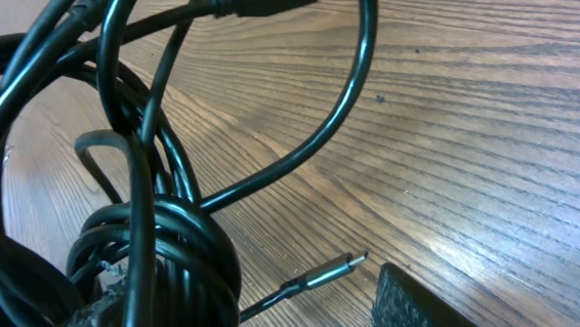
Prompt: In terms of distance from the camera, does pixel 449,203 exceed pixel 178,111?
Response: no

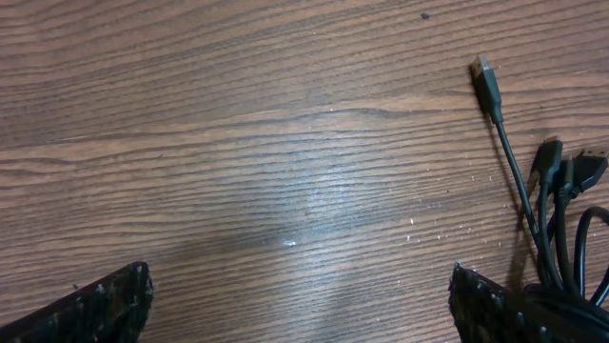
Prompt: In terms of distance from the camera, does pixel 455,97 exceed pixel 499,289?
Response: yes

